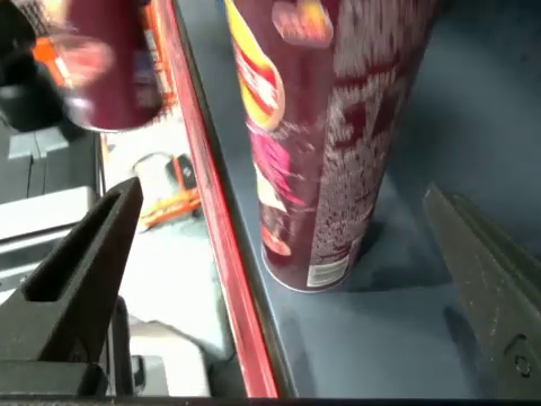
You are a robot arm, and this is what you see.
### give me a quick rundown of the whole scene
A tall maroon cylindrical container with colourful graphics and printed text stands on a dark grey surface between two dark gripper fingers. A red edge runs down the left side of that surface. Beyond it is a blurry, cluttered area with white, black and orange items and another maroon object.

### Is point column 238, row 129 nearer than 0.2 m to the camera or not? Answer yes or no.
no

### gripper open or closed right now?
Open

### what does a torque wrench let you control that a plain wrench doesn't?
How tight the fastener gets

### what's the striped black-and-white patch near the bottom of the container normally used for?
Scanning at checkout

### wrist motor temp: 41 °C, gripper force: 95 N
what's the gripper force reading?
The gripper force is 95 N.

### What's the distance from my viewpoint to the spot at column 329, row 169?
about 0.137 m

